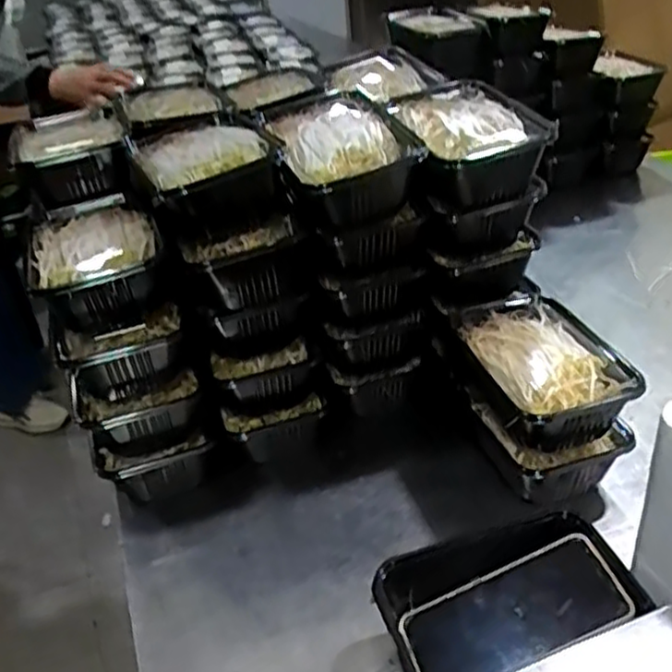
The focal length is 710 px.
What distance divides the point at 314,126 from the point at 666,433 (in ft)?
1.32

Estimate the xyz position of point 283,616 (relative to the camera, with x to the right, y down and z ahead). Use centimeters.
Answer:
(-4.4, 23.4, 59.2)

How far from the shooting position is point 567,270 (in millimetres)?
1033

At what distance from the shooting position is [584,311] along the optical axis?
0.93 meters

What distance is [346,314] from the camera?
70.2 centimetres

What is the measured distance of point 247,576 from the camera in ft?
2.07

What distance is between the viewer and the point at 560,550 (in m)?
0.56

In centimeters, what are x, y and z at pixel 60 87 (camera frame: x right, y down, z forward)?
(-44.0, -39.7, 113.1)

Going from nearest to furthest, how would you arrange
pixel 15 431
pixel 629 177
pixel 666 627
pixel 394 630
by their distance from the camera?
pixel 666 627 → pixel 394 630 → pixel 629 177 → pixel 15 431

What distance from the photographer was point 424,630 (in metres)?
0.55

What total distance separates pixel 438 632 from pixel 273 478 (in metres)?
0.24

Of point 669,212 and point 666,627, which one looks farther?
point 669,212

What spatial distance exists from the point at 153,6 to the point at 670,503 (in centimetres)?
216.9

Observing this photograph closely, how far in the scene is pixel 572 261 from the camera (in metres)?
1.05

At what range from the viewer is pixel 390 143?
63.7 centimetres

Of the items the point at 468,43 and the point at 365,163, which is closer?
the point at 365,163

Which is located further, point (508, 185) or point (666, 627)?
point (508, 185)

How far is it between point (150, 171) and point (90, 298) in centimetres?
13.3

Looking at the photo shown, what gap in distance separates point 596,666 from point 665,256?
758mm

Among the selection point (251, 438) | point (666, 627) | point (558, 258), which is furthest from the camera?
point (558, 258)

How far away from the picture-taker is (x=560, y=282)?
3.300 ft

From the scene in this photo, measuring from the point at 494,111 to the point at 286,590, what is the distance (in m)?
0.49

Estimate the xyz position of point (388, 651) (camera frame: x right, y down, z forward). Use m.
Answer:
(0.041, 0.246, 0.554)
